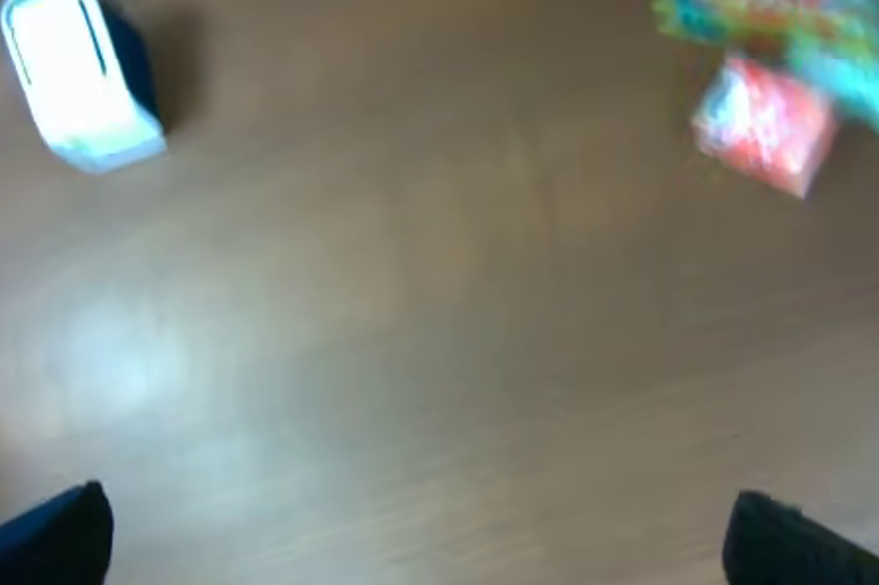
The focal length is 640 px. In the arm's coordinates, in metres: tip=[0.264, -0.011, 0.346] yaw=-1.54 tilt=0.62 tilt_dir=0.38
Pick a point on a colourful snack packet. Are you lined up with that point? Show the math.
Colourful snack packet: at (816, 2)
Going straight down, the gripper lands at: (545, 413)
Offset right in the picture: about 0.171 m
Offset up in the picture: about 0.248 m
Picture right, in the arm's axes = (cos(yaw), sin(yaw)) = (cos(-1.54), sin(-1.54)) = (0.031, -1.000)
Picture up, in the arm's axes = (-sin(yaw), cos(yaw)) = (1.000, 0.031)
Move = offset right * picture right + offset up * picture up = 0.171 * (0.031, -1.000) + 0.248 * (1.000, 0.031) = (0.253, -0.163) m
Goal = tip + move = (0.264, -0.011) + (0.253, -0.163) = (0.517, -0.174) m
Length of the move = sqrt(0.253^2 + (-0.163)^2) = 0.301 m
Lined up (within 0.02 m)? 0.301 >= 0.02, so no
